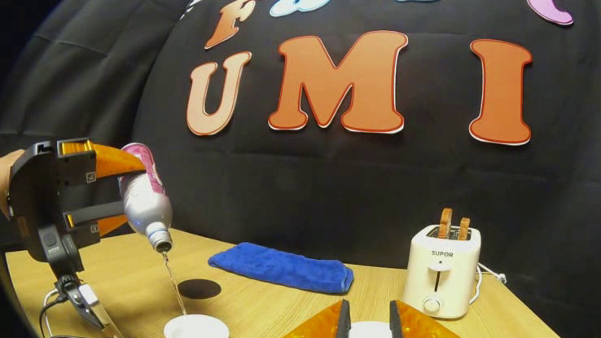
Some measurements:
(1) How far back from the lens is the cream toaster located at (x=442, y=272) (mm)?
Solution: I'd say 324 mm.
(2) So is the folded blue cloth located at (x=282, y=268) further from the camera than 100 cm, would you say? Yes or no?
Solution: No.
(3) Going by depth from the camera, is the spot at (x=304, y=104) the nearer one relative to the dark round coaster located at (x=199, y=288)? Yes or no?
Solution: No.
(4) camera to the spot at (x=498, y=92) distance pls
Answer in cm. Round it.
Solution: The camera is 43 cm from the spot at (x=498, y=92).
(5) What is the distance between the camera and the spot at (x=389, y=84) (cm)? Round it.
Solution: About 57 cm.
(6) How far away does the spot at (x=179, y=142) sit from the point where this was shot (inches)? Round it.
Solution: About 37 in from the camera.
